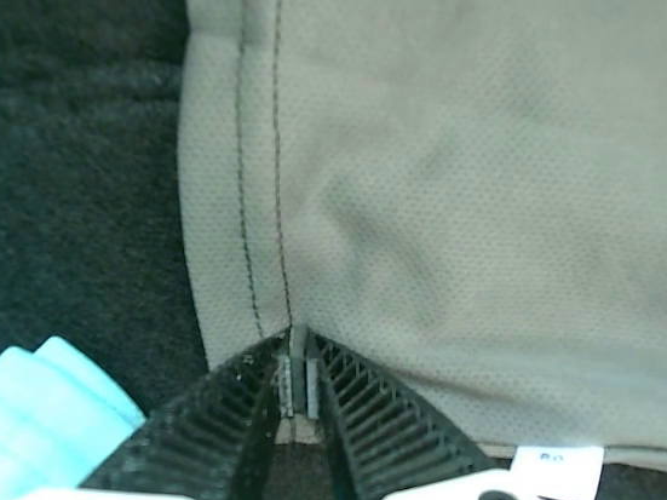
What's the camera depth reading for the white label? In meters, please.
0.154
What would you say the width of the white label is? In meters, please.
0.014
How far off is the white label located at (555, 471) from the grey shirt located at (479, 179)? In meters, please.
0.084
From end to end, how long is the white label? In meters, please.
0.024
